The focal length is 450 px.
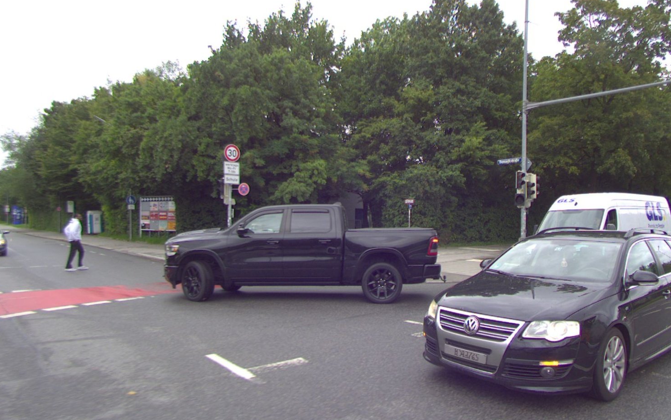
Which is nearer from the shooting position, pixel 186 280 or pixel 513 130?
pixel 186 280

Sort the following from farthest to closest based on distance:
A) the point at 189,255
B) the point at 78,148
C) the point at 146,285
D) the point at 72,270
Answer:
the point at 78,148 → the point at 72,270 → the point at 146,285 → the point at 189,255

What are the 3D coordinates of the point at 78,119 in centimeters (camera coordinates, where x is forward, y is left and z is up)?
(4017, 2211, 744)

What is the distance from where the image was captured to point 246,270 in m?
9.00

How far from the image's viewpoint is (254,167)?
27.4 metres

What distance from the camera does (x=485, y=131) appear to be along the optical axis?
25.0 meters

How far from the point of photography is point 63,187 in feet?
163

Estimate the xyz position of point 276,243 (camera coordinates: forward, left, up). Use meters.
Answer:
(9.07, 1.16, -0.64)

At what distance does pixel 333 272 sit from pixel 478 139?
16643mm

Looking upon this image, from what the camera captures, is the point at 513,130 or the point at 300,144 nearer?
the point at 300,144

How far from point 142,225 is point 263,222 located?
82.9ft

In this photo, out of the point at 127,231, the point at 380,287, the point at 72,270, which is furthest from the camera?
the point at 127,231

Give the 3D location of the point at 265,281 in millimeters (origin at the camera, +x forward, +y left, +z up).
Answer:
(9095, 1404, -1384)

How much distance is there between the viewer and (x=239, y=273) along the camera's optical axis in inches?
359

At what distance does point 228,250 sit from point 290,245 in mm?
1256

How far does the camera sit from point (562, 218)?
45.8ft

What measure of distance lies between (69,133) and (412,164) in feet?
113

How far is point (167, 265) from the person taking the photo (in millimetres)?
9211

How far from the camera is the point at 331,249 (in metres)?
8.86

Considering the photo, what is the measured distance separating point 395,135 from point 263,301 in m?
19.0

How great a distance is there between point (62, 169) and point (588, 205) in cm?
4219

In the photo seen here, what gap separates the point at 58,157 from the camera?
41420 millimetres

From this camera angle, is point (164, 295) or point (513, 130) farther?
point (513, 130)
